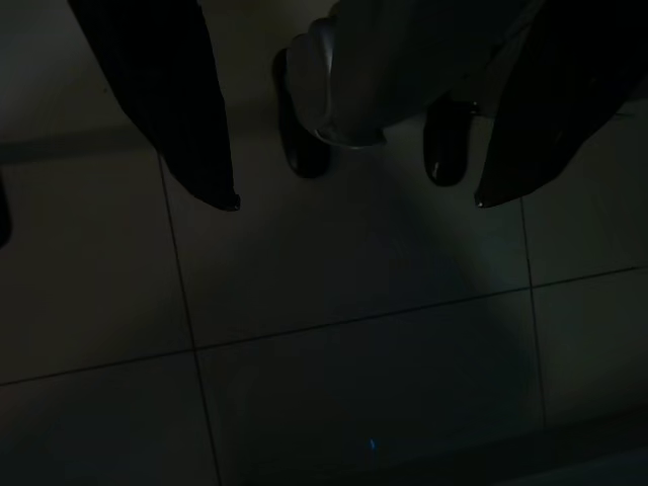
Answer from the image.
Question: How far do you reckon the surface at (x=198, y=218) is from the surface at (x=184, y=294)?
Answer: About 128mm

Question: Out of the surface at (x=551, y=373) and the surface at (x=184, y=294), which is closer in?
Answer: The surface at (x=184, y=294)

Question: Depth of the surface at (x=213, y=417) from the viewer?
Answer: About 694mm

